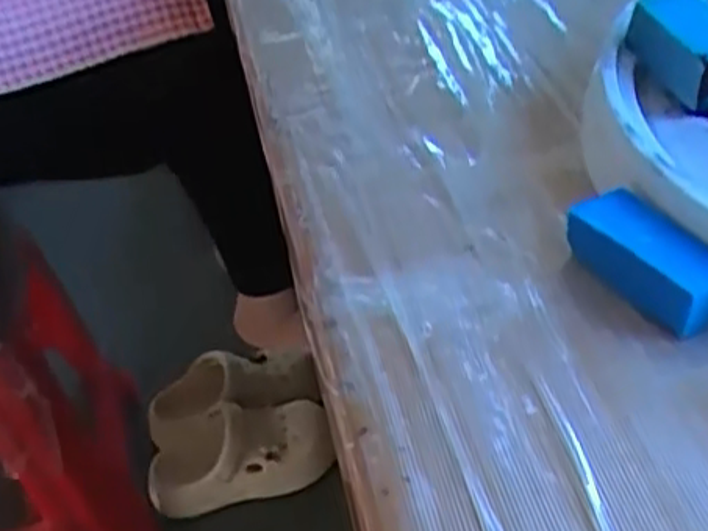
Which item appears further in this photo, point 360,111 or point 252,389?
point 252,389

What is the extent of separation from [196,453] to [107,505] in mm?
217

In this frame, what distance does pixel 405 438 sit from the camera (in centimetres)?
31.3

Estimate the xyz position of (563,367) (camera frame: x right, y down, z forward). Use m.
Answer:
(0.077, 0.038, 0.330)

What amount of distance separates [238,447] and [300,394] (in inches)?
4.45

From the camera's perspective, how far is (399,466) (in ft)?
0.99

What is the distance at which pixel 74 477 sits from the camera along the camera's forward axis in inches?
39.19

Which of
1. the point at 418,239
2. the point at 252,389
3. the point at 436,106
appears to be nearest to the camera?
the point at 418,239

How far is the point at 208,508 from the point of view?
120.6cm

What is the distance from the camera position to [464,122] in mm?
460

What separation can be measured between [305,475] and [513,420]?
916 millimetres

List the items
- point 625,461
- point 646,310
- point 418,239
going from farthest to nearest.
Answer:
point 418,239 > point 646,310 > point 625,461

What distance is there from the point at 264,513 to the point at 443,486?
3.131 ft

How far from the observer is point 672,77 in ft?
1.34

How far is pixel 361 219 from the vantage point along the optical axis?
1.327ft

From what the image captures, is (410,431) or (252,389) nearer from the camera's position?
(410,431)

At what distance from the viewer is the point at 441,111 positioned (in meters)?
0.46

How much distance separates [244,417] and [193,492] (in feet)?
0.39

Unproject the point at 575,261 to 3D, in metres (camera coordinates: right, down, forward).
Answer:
(0.091, -0.002, 0.367)

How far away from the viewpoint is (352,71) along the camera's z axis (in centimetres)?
50.5

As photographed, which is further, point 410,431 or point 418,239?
point 418,239

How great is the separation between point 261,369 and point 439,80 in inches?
33.42

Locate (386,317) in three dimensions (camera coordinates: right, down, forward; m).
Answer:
(0.013, 0.021, 0.357)
